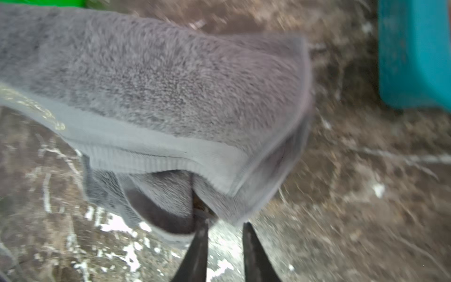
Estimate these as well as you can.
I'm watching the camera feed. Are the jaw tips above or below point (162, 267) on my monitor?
above
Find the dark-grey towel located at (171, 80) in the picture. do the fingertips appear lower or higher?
lower
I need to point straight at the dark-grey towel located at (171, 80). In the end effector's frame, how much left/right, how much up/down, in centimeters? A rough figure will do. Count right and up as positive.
(-4, 7)
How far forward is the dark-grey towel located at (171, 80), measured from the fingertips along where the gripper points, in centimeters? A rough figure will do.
6
